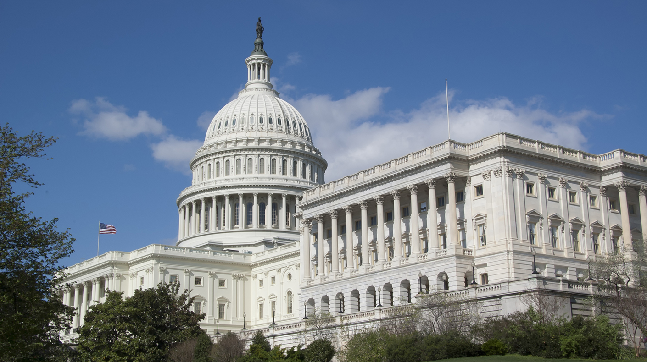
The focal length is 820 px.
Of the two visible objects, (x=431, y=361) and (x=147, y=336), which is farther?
(x=147, y=336)

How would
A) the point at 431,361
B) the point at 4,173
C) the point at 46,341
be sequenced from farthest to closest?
1. the point at 46,341
2. the point at 431,361
3. the point at 4,173

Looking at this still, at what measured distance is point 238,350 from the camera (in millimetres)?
66000

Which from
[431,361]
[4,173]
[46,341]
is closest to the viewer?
[4,173]

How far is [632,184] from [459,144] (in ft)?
55.6

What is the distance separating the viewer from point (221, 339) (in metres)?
69.6

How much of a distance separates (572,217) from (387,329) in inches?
958

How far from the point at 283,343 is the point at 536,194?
1026 inches

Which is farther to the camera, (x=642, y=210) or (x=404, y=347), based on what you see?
(x=642, y=210)

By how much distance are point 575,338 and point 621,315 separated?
1174 cm

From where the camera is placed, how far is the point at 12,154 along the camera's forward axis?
39.0 metres

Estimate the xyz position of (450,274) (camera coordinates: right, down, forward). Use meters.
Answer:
(10.88, 8.01, 69.94)

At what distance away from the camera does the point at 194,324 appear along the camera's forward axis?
7412 cm

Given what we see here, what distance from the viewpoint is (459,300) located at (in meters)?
60.2

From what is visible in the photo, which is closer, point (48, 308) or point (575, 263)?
point (48, 308)

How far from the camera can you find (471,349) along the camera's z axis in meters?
50.9

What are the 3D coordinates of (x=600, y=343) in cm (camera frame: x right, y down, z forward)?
(1595, 936, 4709)

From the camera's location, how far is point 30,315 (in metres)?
40.7

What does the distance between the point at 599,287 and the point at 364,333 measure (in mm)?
17313

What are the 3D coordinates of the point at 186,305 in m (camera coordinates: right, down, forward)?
(-12.69, 11.54, 75.88)

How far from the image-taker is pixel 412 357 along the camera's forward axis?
168 ft

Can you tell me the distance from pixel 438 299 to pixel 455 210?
1538 cm

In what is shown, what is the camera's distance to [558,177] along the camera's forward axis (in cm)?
7425
